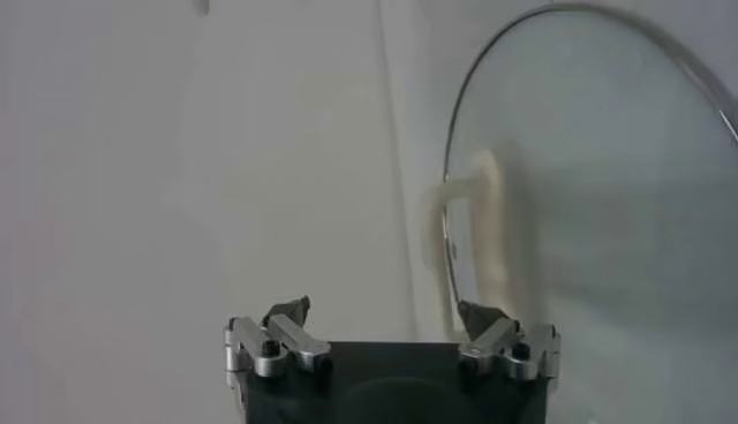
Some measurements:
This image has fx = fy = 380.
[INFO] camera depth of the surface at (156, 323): 54.1 cm.
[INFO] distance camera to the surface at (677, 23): 13.5 cm.
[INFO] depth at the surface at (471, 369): 14.8 cm.
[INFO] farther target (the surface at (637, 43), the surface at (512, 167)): The surface at (512, 167).
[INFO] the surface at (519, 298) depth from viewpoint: 24.4 cm.
